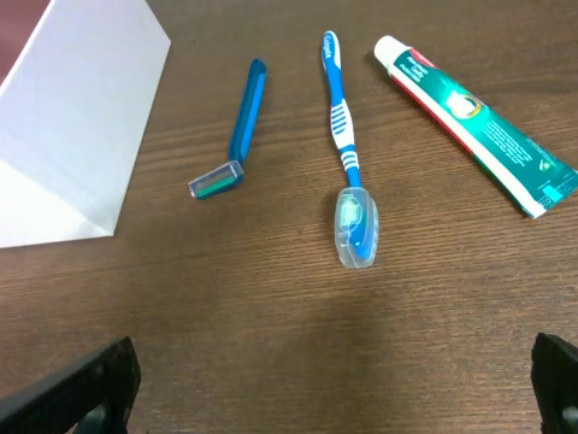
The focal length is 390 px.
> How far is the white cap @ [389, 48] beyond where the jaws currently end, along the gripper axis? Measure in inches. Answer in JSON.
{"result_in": 8}
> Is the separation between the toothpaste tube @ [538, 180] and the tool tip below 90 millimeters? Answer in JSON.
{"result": false}
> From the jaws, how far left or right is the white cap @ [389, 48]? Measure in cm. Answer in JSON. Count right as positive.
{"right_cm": 4}
